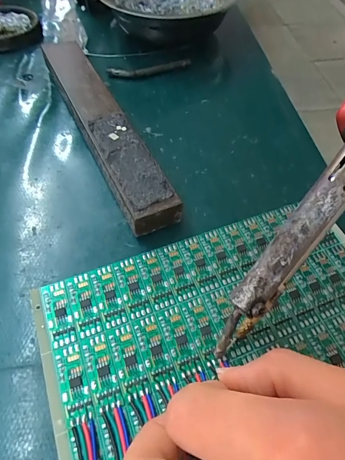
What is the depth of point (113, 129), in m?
0.215
